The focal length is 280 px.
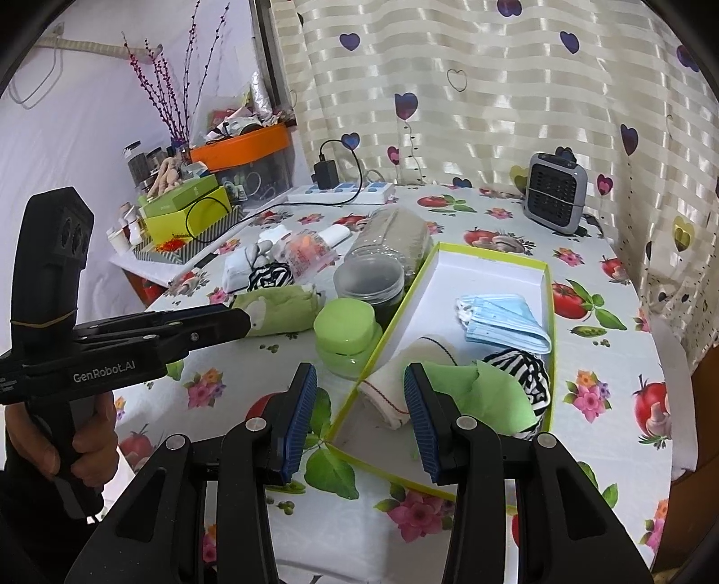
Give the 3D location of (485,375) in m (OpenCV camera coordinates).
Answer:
(0.086, 0.050, 0.168)

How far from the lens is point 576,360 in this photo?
21.0 centimetres

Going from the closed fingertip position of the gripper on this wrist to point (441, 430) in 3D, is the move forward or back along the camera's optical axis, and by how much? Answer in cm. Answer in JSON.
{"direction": "back", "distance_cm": 5.4}

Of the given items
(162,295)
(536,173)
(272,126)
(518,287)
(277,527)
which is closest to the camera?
(277,527)

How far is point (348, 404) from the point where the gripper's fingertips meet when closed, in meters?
0.080

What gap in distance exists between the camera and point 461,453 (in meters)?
0.068

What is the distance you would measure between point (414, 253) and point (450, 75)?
1.359 ft

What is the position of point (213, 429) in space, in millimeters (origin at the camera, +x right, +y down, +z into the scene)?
(-140, 124, 221)

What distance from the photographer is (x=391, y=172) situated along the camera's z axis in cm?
64.1

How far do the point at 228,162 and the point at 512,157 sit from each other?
26.76 inches

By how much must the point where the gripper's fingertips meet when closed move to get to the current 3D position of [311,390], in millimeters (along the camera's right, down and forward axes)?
(-20, 0, -20)

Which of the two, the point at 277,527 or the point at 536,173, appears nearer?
the point at 277,527

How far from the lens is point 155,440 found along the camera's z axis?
0.687 ft

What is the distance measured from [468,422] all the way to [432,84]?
59.8 centimetres

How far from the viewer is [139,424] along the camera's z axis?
0.225 metres

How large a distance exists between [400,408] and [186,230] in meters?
0.632

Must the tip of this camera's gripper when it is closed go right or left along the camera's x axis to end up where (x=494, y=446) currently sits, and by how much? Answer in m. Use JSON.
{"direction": "right", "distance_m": 0.038}

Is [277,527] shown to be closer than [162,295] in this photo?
Yes

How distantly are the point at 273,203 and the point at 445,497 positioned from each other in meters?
0.739

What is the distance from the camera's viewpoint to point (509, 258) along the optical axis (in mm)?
306

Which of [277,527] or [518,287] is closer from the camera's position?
[277,527]

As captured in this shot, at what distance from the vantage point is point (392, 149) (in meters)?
0.594

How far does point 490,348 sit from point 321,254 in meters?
0.266

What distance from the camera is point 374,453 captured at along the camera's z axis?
0.623 ft

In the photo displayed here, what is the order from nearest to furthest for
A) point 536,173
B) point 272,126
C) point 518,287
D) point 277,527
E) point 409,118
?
point 277,527, point 518,287, point 536,173, point 409,118, point 272,126

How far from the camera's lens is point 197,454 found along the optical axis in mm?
65

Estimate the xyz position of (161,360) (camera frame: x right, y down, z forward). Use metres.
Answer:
(-0.087, 0.026, 0.099)
